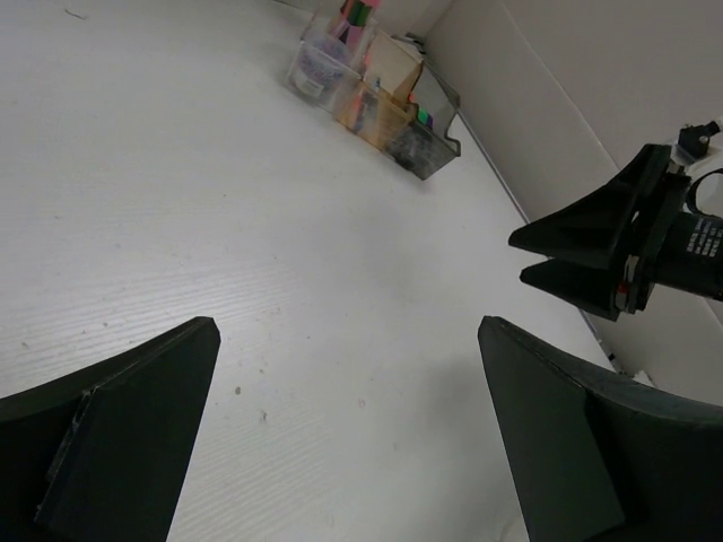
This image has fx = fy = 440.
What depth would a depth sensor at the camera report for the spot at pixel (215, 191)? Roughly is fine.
Around 0.39m.

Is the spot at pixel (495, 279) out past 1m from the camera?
No.

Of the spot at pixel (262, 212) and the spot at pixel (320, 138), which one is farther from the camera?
The spot at pixel (320, 138).

